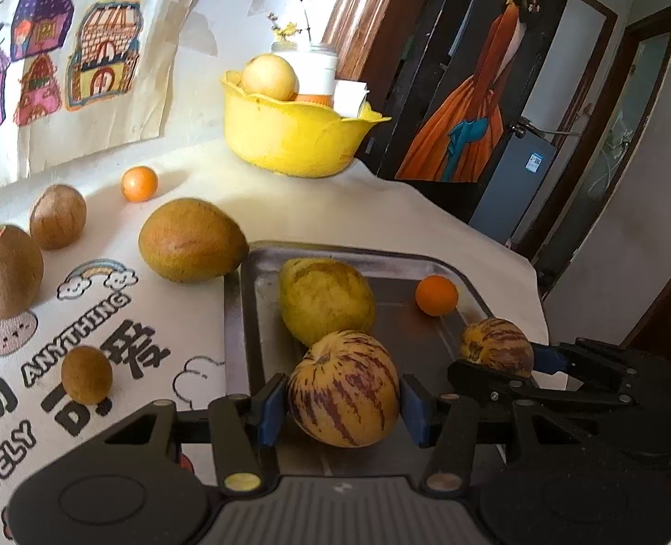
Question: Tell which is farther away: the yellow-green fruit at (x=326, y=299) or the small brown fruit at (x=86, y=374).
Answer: The yellow-green fruit is further away.

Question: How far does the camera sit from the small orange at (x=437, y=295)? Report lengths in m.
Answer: Somewhere near 0.247 m.

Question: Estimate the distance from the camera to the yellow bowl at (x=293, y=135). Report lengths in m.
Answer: Maybe 0.341 m.

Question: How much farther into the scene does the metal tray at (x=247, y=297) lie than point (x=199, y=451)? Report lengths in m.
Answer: Estimated 0.079 m.

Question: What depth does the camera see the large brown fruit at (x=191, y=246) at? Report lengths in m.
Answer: 0.184 m.

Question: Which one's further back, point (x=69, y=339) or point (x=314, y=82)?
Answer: Point (x=314, y=82) is the more distant one.

